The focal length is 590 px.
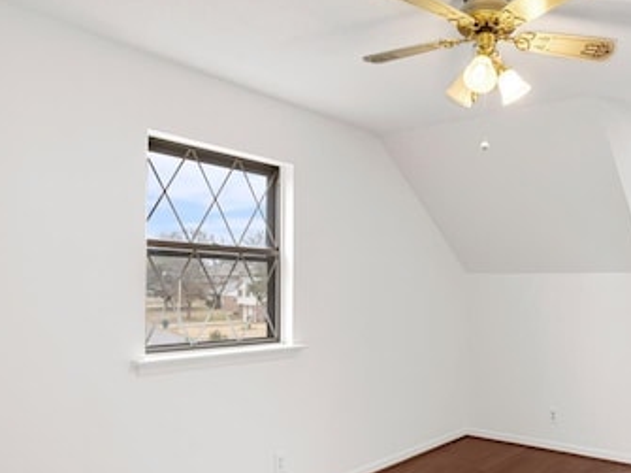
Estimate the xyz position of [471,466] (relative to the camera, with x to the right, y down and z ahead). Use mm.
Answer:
(1196, 1767, 4238)

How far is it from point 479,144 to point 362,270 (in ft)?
4.01

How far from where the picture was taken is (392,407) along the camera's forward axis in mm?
4397

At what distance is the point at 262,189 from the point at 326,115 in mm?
685

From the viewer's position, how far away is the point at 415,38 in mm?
2719

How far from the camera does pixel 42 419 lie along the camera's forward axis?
2706mm

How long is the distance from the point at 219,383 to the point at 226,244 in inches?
31.5

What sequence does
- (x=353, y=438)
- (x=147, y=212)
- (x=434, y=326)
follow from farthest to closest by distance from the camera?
(x=434, y=326) → (x=353, y=438) → (x=147, y=212)

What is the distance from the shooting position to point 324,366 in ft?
12.8

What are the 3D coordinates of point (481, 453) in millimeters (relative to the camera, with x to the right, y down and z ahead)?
(1368, 1796, 4565)

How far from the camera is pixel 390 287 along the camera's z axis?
176 inches

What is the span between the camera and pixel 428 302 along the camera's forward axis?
4.81 meters

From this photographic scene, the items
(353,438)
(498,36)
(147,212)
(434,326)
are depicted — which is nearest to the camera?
(498,36)

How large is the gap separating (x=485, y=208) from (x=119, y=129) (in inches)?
105

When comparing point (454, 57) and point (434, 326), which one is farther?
point (434, 326)

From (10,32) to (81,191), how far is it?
2.21 feet

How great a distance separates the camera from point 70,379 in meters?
2.80

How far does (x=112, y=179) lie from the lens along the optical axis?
3035 millimetres

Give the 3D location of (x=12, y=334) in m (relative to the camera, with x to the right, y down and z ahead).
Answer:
(-1.21, 0.42, 2.67)

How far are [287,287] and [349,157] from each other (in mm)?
1073

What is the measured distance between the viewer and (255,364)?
350 cm

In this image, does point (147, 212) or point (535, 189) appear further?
point (535, 189)
